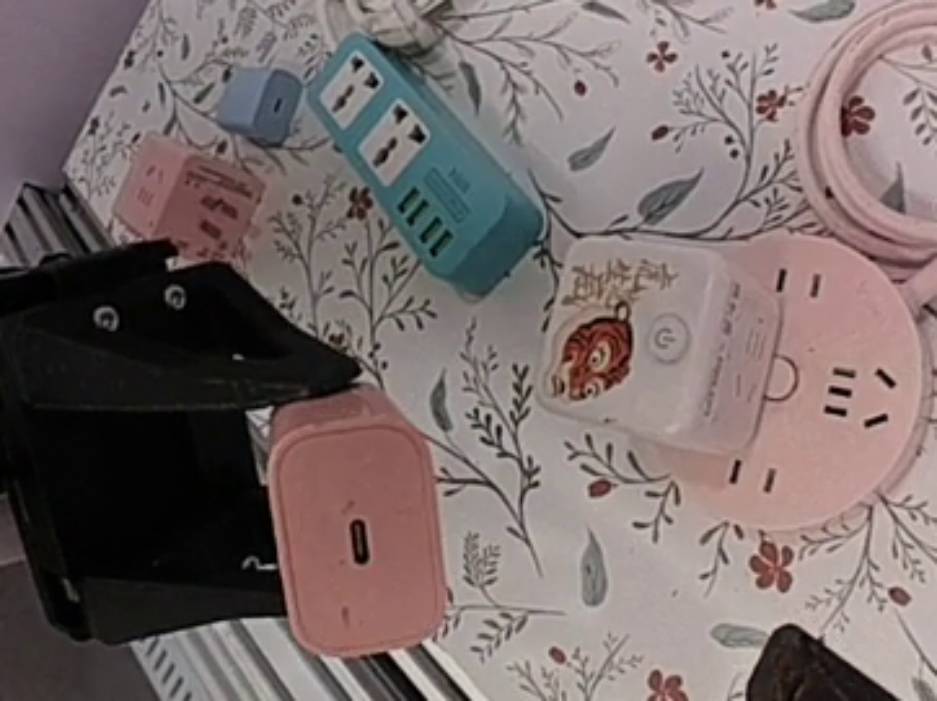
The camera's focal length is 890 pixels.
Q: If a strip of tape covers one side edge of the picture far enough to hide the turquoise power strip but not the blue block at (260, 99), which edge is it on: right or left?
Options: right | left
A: right
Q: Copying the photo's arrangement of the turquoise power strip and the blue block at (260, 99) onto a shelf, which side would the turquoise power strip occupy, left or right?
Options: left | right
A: right
